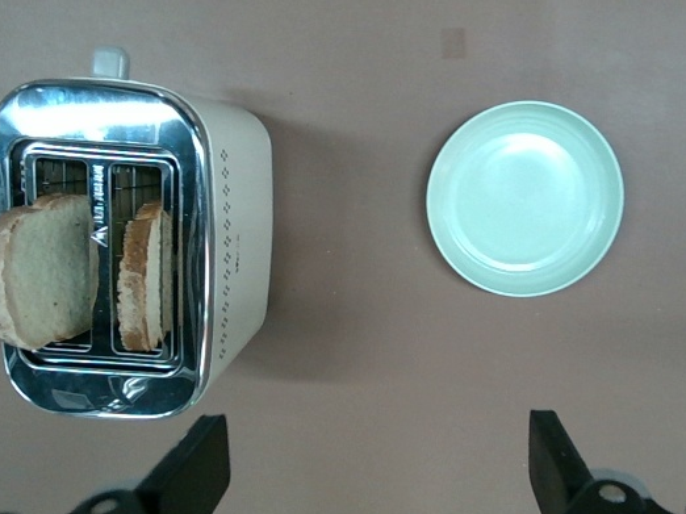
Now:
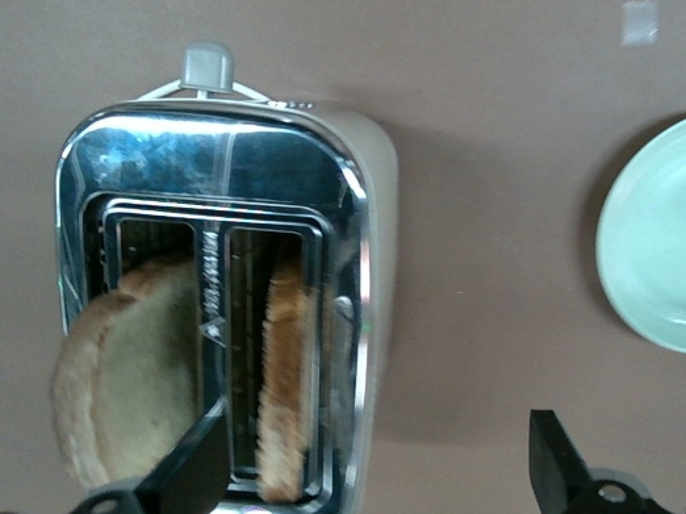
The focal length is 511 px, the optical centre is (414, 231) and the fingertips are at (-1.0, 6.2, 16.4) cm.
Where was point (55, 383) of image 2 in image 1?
out of view
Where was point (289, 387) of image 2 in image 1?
[138, 258]
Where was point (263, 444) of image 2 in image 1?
[121, 298]
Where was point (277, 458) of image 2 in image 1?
[132, 309]
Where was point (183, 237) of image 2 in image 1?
[83, 175]
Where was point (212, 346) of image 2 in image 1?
[99, 250]
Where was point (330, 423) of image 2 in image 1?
[183, 306]
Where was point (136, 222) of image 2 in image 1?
[49, 163]
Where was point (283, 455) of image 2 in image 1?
[135, 307]
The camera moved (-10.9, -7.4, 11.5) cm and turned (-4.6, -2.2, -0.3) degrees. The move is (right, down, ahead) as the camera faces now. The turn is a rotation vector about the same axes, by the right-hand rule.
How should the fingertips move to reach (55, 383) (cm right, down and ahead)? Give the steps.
In image 1: out of view, so can't triangulate
Depth by eye ≈ 20.6 cm
Right of the camera = (x - centre x) × depth / focal length = (55 - 414) × 20.6 / 511 = -14.5 cm
Down from the camera = (y - centre y) × depth / focal length = (383 - 231) × 20.6 / 511 = 6.1 cm
From the fingertips = (right, down, depth) - fingertips = (-14.5, 6.1, 20.6) - (-1.0, 6.2, 16.4) = (-13.5, -0.1, 4.2) cm
Between the fingers? no
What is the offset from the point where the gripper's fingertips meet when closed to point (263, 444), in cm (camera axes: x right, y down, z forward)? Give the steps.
In image 1: (121, 298)
Lens distortion: small
Corrected for the turn = (121, 298) rotated by (4.6, 2.2, 0.3) degrees = (148, 254)
Shift in y = 254 - 444 = -190 px
Pixels from centre = 254 - 231 = 23 px
Depth = (focal length × move down - pixels from centre × move ahead) / shift = (511 × (-7.4) - 23 × 11.5) / (-190) = (-3781.4 - 264.5) / (-190) = -4045.9 / (-190) = 21.3 cm
Right of the camera = (x - centre x) × depth / focal length = (263 - 414) × 21.3 / 511 = -6.3 cm
Down from the camera = (y - centre y) × depth / focal length = (444 - 231) × 21.3 / 511 = 8.9 cm
From the fingertips = (right, down, depth) - fingertips = (-6.3, 8.9, 21.3) - (-1.0, 6.2, 16.4) = (-5.3, 2.7, 4.9) cm
Between the fingers? no
